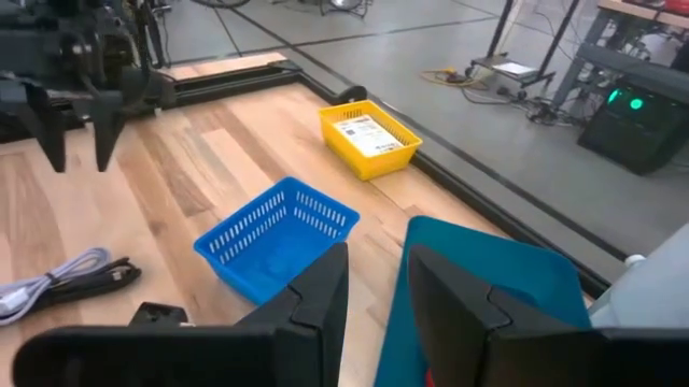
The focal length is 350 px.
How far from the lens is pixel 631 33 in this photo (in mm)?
2367

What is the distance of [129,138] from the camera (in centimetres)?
57.2

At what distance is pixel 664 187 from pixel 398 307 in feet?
8.821

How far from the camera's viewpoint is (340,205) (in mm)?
422

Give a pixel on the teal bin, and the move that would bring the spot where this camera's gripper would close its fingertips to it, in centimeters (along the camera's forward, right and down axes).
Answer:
(506, 281), offset (31.6, 18.7, 8.6)

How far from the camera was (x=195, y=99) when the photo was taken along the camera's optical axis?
0.679 meters

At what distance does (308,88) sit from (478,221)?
47.7 centimetres

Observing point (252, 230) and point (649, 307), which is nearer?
point (649, 307)

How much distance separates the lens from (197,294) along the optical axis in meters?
0.377

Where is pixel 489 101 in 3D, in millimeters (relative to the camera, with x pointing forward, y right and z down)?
(2924, 1209, -790)

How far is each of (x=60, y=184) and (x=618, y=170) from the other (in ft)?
9.450

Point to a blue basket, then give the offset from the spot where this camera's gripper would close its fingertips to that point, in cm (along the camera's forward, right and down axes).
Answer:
[278,242], offset (33.0, -9.4, 4.0)

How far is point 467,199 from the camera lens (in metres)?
0.536

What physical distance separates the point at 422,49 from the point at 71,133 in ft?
11.897

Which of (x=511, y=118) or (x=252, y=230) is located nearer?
(x=252, y=230)

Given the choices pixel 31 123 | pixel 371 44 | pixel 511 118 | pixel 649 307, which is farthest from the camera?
pixel 371 44

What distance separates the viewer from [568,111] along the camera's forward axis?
9.328 ft

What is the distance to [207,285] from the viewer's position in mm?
386

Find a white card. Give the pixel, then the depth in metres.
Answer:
[369,137], 0.587 metres

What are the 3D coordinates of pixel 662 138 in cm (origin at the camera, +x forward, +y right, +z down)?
(213.1, 195.2, -35.5)
